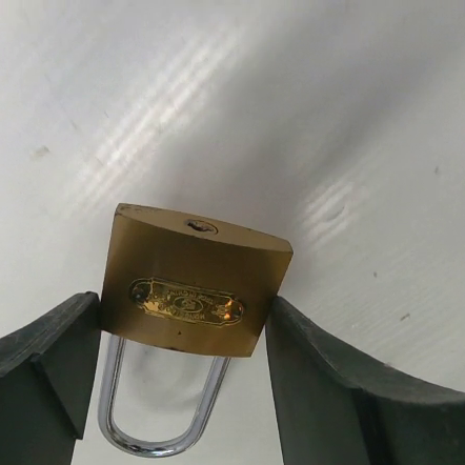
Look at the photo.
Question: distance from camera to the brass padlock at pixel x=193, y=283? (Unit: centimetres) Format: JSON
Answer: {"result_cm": 12.9}

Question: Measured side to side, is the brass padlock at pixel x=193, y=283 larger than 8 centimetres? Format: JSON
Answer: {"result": false}

